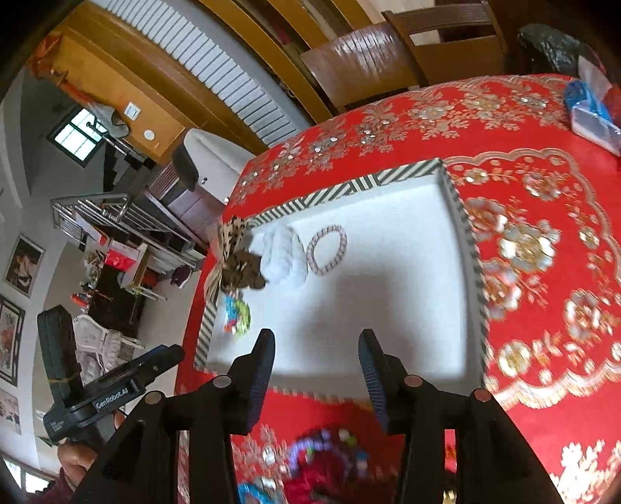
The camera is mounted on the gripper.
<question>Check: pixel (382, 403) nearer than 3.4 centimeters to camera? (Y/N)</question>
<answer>N</answer>
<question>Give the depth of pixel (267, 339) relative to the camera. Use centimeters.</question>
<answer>11.3 centimeters</answer>
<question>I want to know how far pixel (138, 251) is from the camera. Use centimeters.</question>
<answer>213.5 centimeters</answer>
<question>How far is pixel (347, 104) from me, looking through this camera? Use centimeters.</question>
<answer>73.2 centimeters</answer>
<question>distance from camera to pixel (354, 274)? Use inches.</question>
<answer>9.8 inches</answer>
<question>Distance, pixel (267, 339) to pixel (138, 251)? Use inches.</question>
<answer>110.4 inches</answer>
